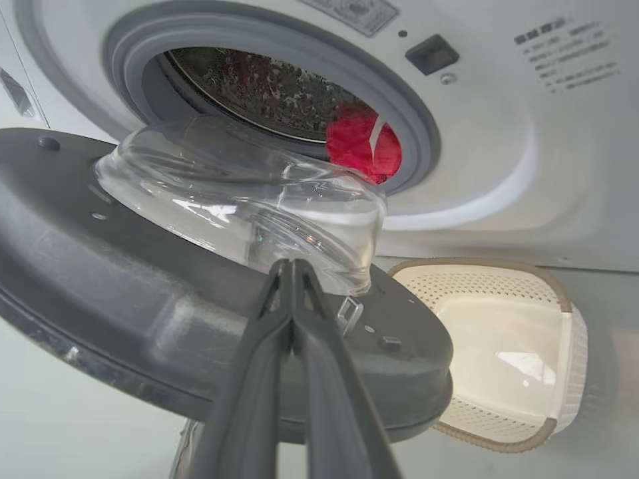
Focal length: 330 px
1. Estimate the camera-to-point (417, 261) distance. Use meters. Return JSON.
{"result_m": 0.536}
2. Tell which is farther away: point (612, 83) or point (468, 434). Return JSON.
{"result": "point (468, 434)"}
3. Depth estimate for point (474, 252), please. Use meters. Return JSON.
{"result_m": 0.464}
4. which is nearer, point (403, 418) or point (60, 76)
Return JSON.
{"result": "point (403, 418)"}
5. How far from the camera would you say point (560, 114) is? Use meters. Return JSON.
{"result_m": 0.202}
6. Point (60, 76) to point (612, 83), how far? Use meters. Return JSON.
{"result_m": 0.400}
